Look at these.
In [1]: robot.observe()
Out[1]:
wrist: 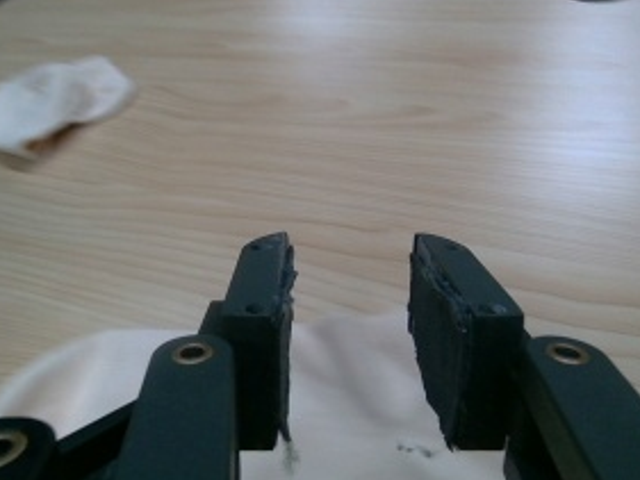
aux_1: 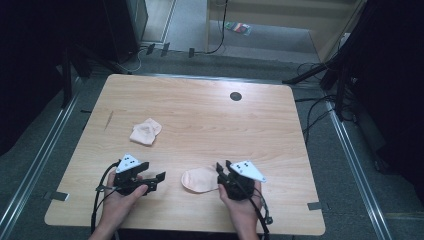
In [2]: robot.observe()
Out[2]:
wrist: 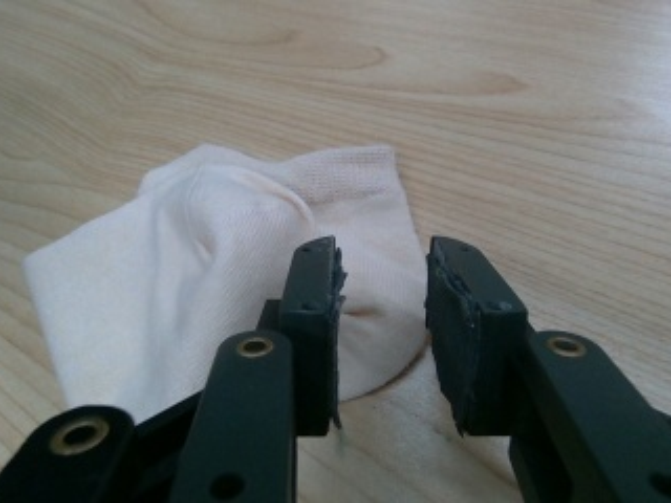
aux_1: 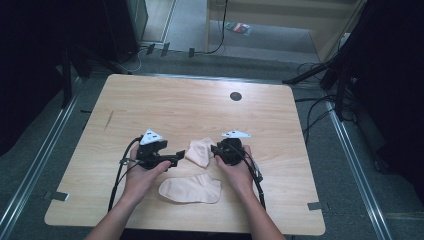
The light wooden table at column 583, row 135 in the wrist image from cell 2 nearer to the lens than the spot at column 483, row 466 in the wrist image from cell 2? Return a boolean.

false

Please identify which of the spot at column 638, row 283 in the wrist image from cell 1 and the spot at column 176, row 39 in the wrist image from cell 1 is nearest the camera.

the spot at column 638, row 283 in the wrist image from cell 1

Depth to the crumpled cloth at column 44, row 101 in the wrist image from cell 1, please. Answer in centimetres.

30.5 cm

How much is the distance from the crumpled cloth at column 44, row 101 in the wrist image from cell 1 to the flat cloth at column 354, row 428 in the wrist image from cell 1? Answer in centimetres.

27.5 cm

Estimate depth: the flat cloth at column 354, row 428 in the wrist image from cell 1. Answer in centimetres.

16.5 cm

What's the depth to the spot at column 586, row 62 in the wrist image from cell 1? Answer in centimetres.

28.8 cm

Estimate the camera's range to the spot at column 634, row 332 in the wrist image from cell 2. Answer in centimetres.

10.4 cm

